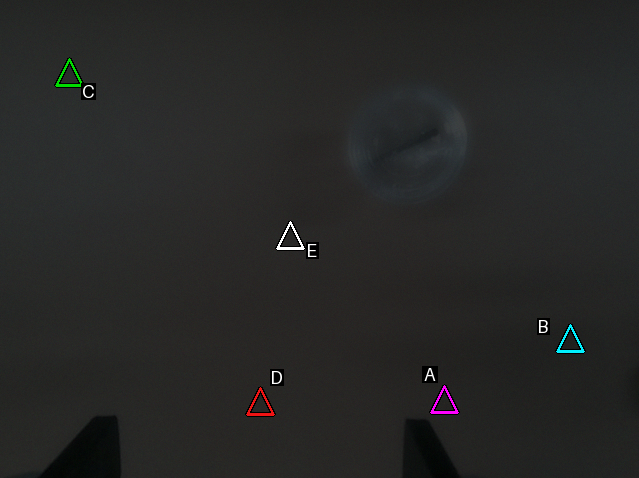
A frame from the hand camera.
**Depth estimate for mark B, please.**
roughly 57.5 centimeters

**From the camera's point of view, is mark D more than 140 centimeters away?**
no

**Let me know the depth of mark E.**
roughly 55.3 centimeters

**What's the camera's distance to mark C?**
roughly 52.7 centimeters

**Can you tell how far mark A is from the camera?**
roughly 58.0 centimeters

